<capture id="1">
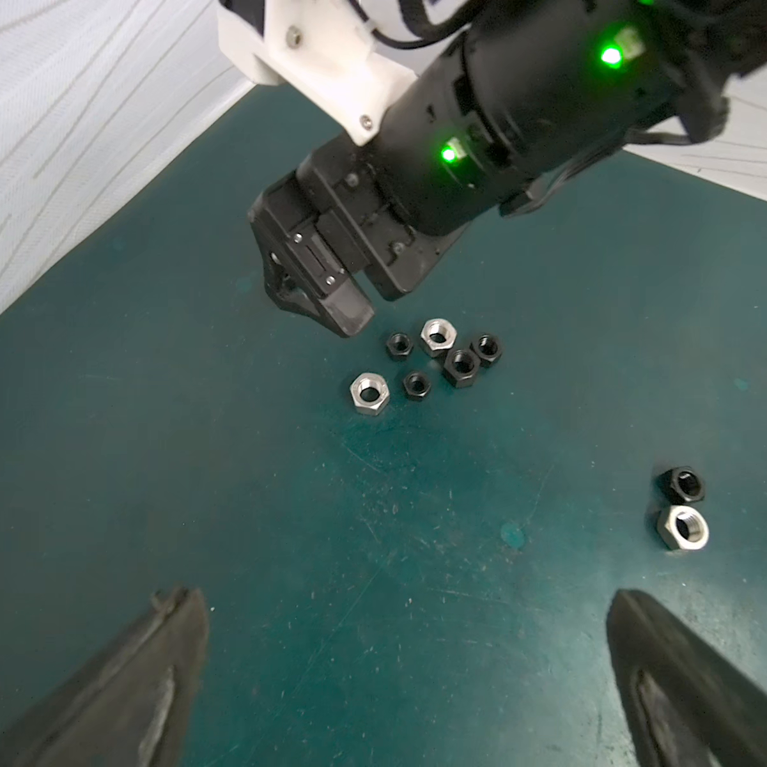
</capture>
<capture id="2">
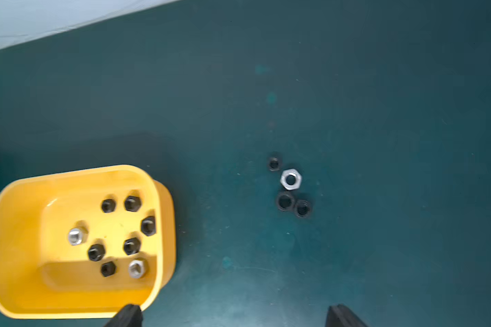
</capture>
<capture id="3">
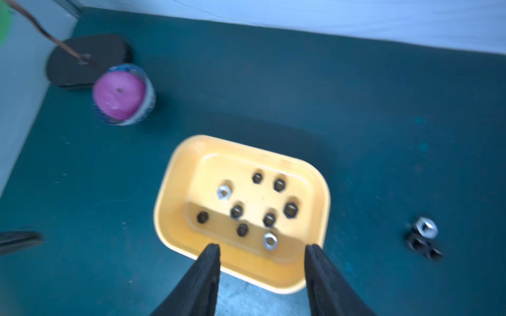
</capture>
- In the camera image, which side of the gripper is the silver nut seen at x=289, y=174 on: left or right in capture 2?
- Right
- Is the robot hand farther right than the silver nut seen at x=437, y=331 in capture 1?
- No
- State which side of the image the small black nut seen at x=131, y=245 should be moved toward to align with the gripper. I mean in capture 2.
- Right
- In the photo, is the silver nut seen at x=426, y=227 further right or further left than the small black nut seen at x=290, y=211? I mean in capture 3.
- Right
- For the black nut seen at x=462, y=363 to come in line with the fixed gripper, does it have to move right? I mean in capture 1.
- No
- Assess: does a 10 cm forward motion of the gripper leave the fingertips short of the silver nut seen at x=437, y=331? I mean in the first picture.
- Yes
